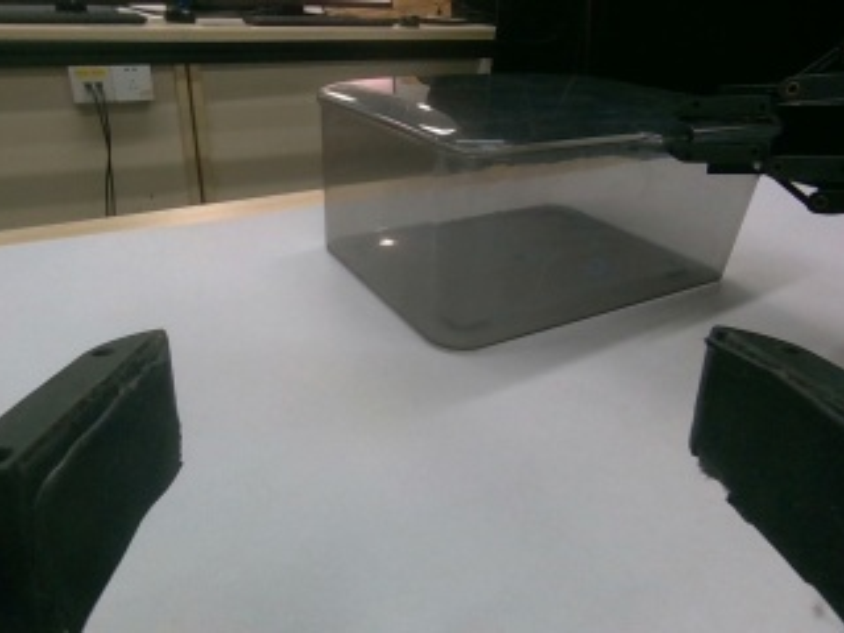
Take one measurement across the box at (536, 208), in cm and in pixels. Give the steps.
True size ≈ 25.2 cm
Opposite edges: (326, 215), (748, 202)
Apparent size = √((748 − 326)² + (215 − 202)²) = 422 px
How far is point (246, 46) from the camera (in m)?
1.08
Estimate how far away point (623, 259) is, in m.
0.31
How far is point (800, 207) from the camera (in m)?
0.51
